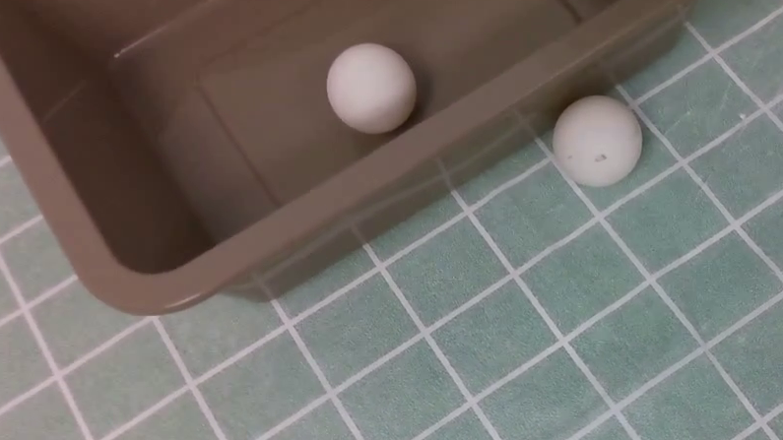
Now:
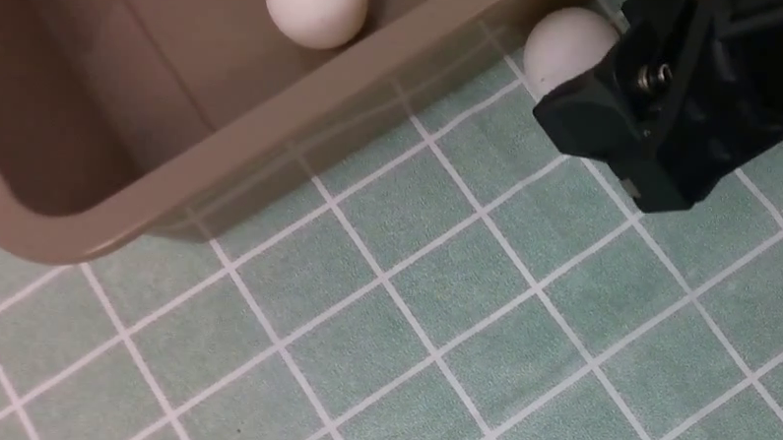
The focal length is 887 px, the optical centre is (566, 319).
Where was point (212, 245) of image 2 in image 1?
[273, 305]
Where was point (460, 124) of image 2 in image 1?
[495, 197]
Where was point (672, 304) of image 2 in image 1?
[687, 355]
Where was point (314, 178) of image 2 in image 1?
[365, 245]
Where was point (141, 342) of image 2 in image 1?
[207, 391]
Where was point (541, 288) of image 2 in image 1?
[567, 341]
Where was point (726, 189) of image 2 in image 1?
[735, 252]
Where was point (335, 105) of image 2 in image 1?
[391, 178]
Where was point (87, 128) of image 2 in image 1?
[167, 201]
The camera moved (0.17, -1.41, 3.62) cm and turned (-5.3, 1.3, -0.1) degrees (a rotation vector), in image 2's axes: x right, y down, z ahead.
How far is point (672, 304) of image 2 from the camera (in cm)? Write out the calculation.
In image 1: (687, 355)
Lens distortion: small
Corrected for the turn = (687, 355) rotated by (5.3, -1.3, 0.1) degrees = (667, 273)
Disparity in y = 273 - 304 = -31 px
Pixels from centre = 273 - 319 = -46 px
Depth = (focal length × move down - pixels from centre × move ahead) / disparity = (887 × (-1.41) - (-46) × 3.62) / (-31) = (-1250.67 - (-166.52)) / (-31) = -1084.15 / (-31) = 35.0 cm
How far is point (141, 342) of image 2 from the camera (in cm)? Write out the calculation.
In image 1: (207, 391)
Lens distortion: small
Corrected for the turn = (207, 391) rotated by (5.3, -1.3, 0.1) degrees = (184, 308)
Disparity in x = 184 - 141 = 43 px
Pixels from centre = 184 - 566 = -382 px
Depth = (focal length × move right - pixels from centre × move ahead) / disparity = (887 × 0.17 - (-382) × 3.62) / 43 = (150.79 - (-1382.84)) / 43 = 1533.63 / 43 = 35.7 cm
